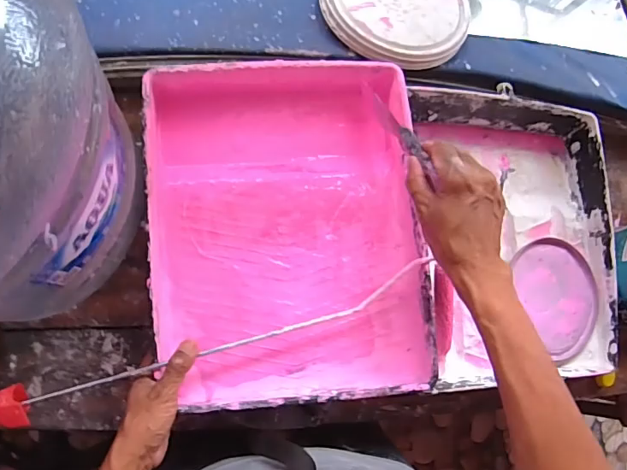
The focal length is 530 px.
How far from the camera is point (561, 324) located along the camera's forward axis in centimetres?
60.7

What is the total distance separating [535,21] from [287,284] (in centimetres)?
84.8

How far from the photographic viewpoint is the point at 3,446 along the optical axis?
3.661 ft

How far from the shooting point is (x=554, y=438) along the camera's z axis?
33.5 cm

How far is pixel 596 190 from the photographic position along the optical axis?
2.069 ft

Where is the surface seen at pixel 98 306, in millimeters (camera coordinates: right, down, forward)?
(-239, 75, 548)

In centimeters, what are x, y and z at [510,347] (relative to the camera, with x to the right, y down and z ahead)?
(14.9, 8.0, 37.0)

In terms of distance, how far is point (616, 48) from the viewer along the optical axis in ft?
3.33

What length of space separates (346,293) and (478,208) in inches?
7.54

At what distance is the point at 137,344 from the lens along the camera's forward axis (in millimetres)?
551

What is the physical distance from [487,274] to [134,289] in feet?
1.22

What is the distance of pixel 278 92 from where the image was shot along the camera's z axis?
1.897ft

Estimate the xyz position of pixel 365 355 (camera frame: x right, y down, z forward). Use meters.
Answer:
(0.054, 0.122, 0.527)

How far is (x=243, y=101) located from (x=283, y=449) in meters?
0.37

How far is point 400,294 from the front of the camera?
1.804 feet

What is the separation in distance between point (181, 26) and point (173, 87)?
0.10 metres

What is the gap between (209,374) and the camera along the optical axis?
0.50 metres
